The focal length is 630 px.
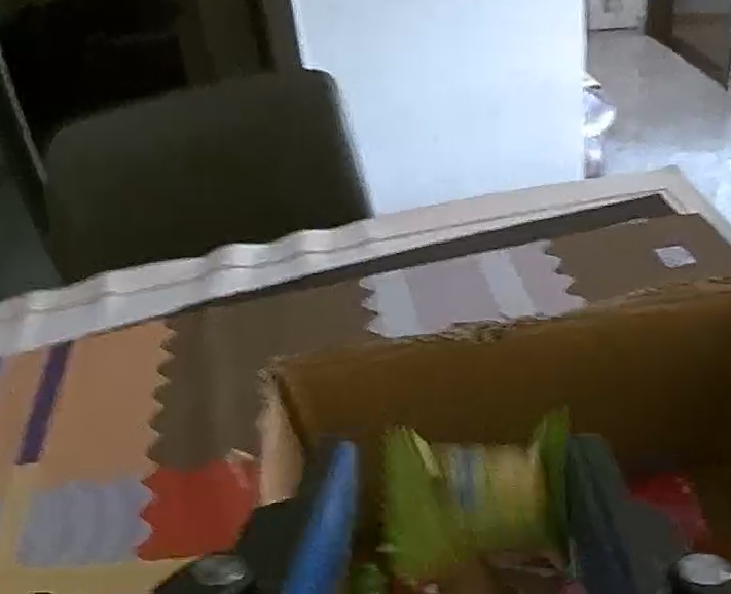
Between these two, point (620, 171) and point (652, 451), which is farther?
point (620, 171)

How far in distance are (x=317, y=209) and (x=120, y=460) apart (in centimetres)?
35.7

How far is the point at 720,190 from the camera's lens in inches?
71.04

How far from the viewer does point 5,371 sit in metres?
0.512

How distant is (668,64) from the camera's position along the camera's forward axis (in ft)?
8.785

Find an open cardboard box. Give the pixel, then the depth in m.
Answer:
(684, 354), 0.248 m

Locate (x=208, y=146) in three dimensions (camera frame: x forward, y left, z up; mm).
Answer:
(659, 174, 161)

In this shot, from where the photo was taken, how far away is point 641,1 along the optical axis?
9.833 ft

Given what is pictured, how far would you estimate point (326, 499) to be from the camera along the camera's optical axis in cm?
10.4

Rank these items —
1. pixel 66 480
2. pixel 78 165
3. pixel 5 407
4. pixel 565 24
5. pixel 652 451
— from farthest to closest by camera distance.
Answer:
pixel 565 24
pixel 78 165
pixel 5 407
pixel 66 480
pixel 652 451

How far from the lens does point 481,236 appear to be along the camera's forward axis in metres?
0.544

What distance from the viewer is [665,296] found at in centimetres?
23.4

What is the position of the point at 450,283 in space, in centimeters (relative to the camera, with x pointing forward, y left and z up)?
(50.0, -6.8, 1.1)

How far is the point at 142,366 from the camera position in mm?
488

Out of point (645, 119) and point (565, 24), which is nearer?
point (565, 24)

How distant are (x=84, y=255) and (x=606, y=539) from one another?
2.300 feet

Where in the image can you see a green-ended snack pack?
[483, 487]

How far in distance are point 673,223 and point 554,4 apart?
2.845 ft

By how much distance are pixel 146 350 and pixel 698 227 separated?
19.13 inches
